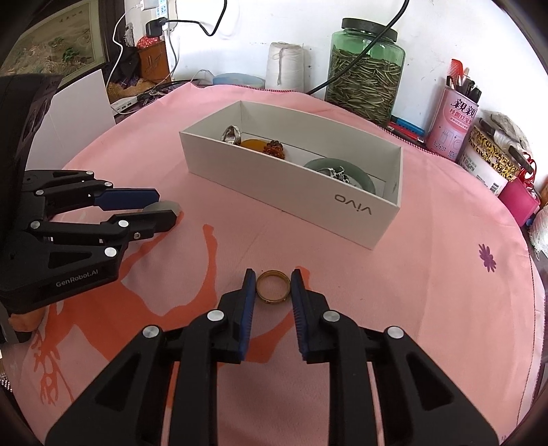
Q: Please tell me the depth of pixel 310,112 as seen from the camera. Use centimeters.
A: Its depth is about 25.1 cm.
Q: Please tell me the depth of the white vivo box at 308,205 as seen from the camera. Use centimeters.
A: Its depth is about 14.8 cm.
Q: Please tell me the depth of pixel 216,243 as seen from the camera. Use centimeters.
A: Its depth is about 14.7 cm.
Q: Please tell me the depth of pixel 215,245 as seen from the camera. Use centimeters.
A: Its depth is about 14.6 cm.
Q: Please tell me the depth of pixel 425,166 as seen from the camera. Use centimeters.
A: Its depth is about 21.3 cm.
